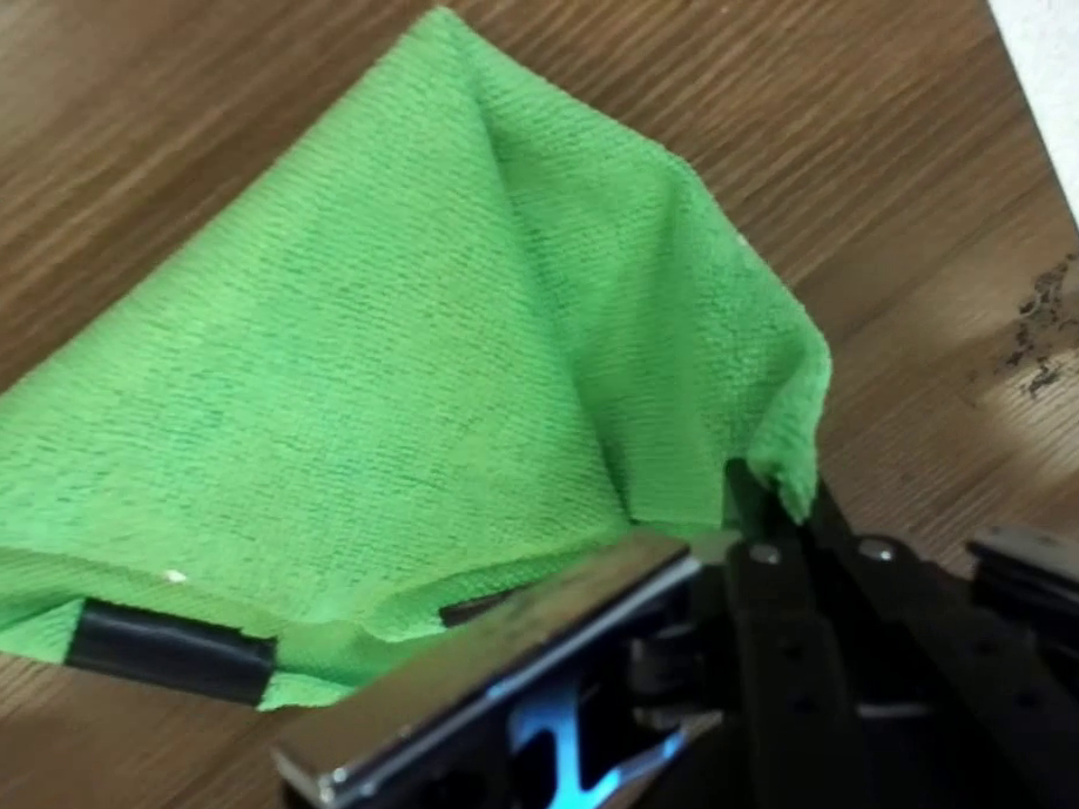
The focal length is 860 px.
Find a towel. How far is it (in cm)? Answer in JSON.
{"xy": [353, 388], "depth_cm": 21.1}
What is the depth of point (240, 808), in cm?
27.1
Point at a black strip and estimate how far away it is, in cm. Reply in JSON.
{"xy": [172, 651], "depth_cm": 22.7}
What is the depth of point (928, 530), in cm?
30.0
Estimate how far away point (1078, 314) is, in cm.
28.0
